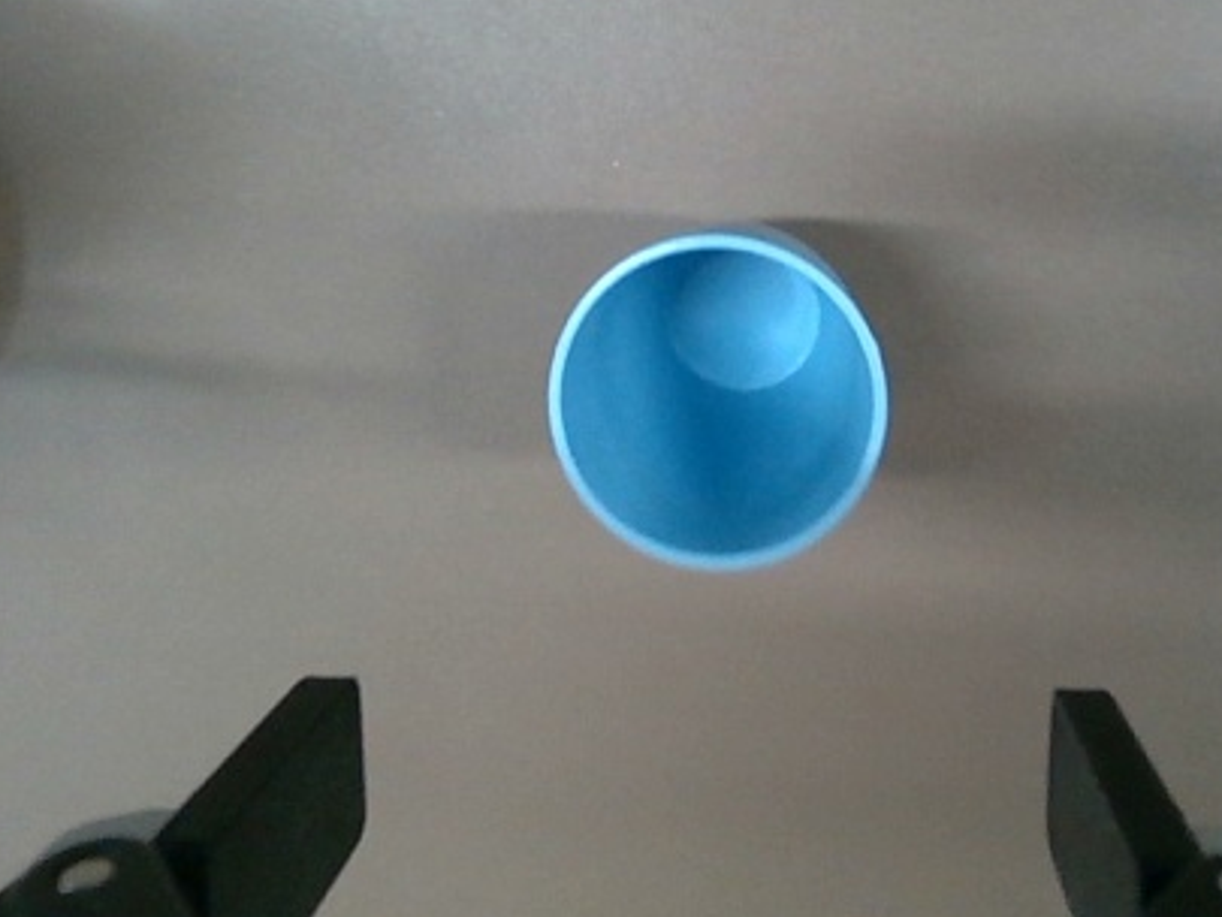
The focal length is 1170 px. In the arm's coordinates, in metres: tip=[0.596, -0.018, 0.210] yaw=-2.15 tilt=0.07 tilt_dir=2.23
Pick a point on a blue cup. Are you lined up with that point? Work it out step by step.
Blue cup: at (716, 366)
Spot straight below the gripper: (763, 417)
Offset right in the picture ≈ -0.015 m
Offset up in the picture ≈ 0.013 m
Picture right, in the arm's axes = (cos(yaw), sin(yaw)) = (cos(-2.15), sin(-2.15)) = (-0.547, -0.837)
Picture up, in the arm's axes = (-sin(yaw), cos(yaw)) = (0.837, -0.547)
Move = offset right × picture right + offset up × picture up = -0.015 × (-0.547, -0.837) + 0.013 × (0.837, -0.547) = (0.019, 0.005) m
Target = tip + move = (0.596, -0.018) + (0.019, 0.005) = (0.615, -0.013) m
Length of the move = √(0.019² + 0.005²) = 0.01965 m
Lined up (within 0.02 m)? 0.01965 < 0.02, so yes
